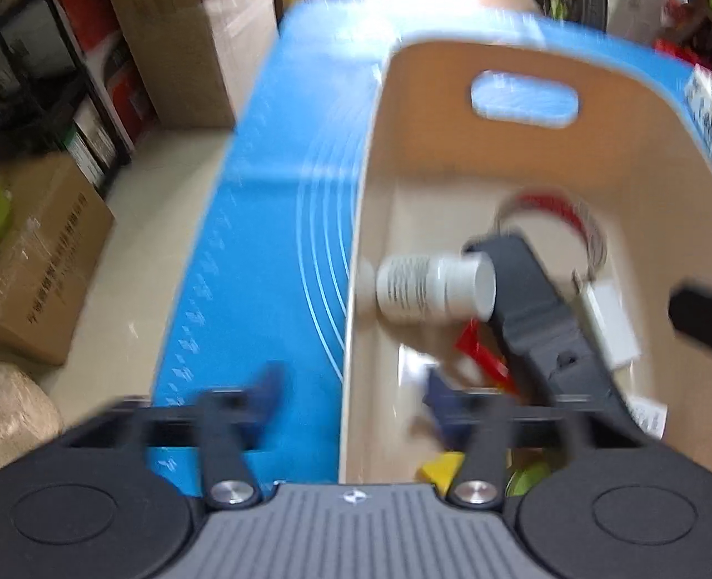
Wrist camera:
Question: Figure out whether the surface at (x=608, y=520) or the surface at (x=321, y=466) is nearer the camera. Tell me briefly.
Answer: the surface at (x=608, y=520)

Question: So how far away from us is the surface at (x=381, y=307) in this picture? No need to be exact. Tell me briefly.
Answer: Roughly 9 inches.

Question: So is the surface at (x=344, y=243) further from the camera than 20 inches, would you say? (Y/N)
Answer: N

